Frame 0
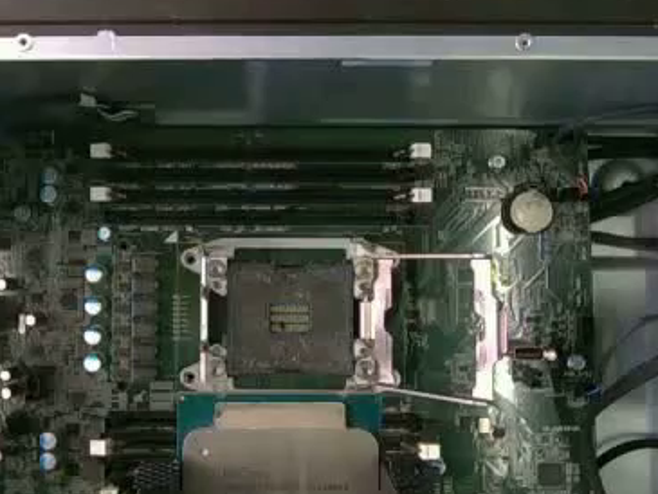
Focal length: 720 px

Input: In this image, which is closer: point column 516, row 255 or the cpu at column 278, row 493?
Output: the cpu at column 278, row 493
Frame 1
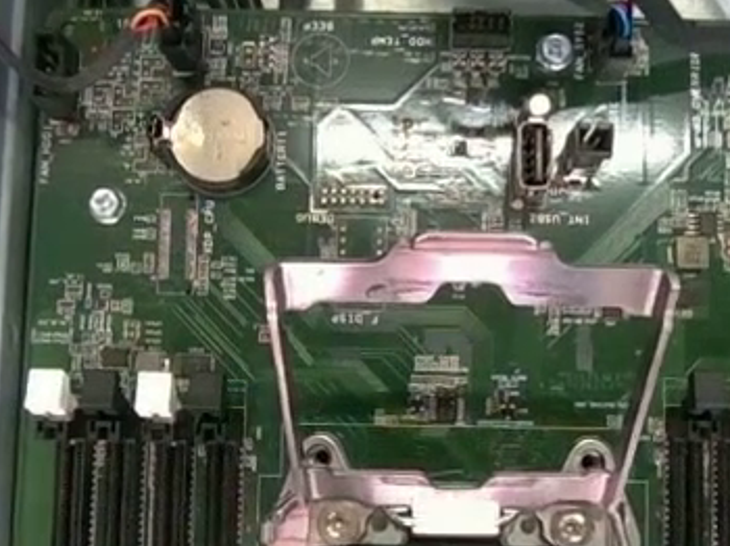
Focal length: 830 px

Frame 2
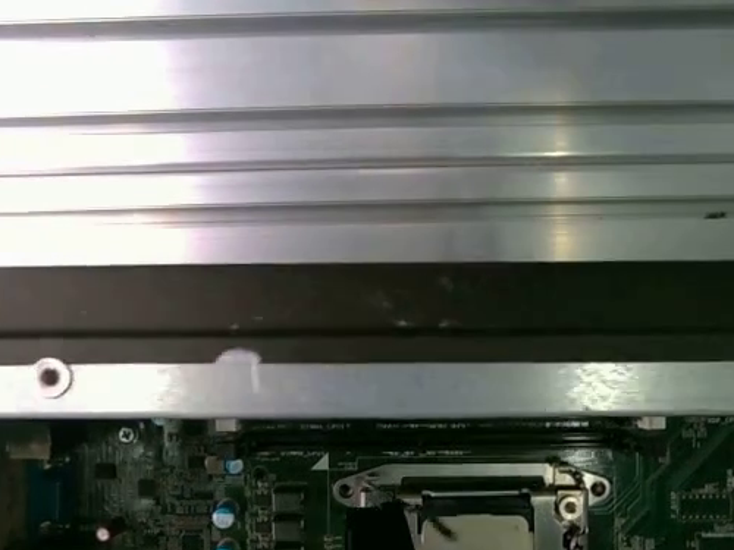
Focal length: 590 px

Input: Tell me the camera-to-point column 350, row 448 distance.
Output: 0.214 m
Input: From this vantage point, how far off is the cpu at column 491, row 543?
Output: 0.206 m
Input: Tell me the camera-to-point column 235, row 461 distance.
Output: 0.204 m
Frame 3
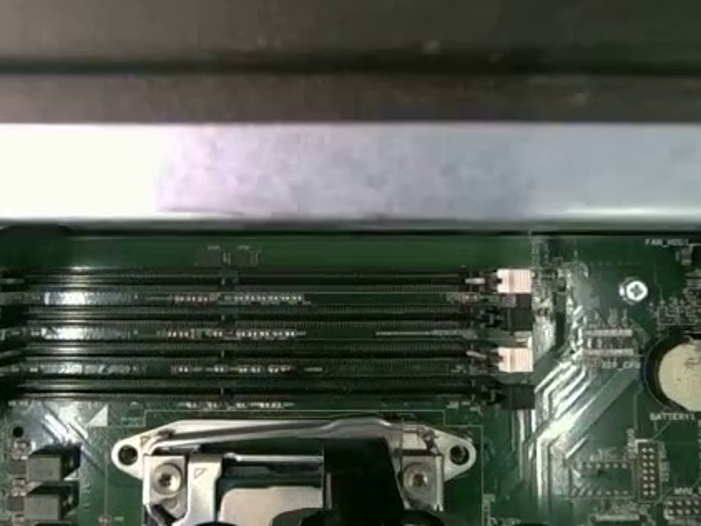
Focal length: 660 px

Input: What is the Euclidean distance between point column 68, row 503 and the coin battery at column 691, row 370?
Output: 0.179 m
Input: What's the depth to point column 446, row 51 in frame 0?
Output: 0.197 m
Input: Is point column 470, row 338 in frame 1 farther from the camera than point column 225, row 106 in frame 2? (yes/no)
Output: no
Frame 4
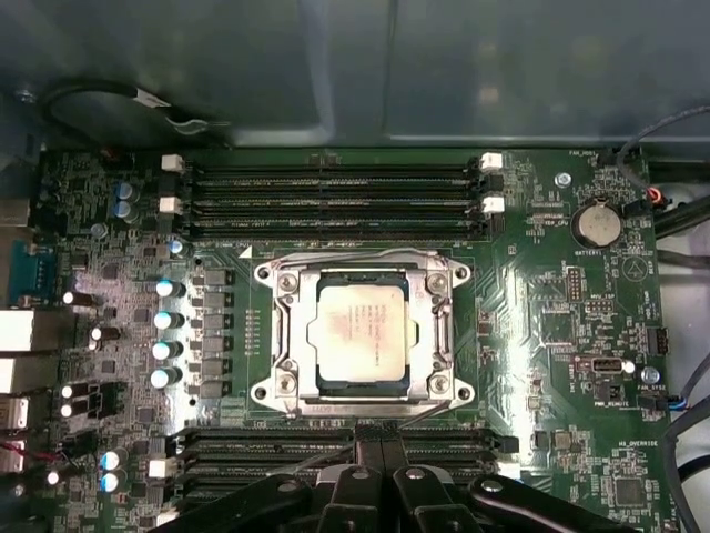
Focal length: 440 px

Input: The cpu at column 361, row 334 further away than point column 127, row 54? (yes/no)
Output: yes
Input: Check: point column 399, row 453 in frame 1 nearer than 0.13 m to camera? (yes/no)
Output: no
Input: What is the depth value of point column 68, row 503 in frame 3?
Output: 0.185 m
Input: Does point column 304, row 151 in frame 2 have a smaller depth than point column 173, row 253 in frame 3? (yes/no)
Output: no
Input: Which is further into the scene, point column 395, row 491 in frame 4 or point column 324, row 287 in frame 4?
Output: point column 324, row 287 in frame 4
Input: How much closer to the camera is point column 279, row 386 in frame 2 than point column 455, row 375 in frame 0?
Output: 0.280 m
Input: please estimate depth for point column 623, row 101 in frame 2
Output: 0.253 m
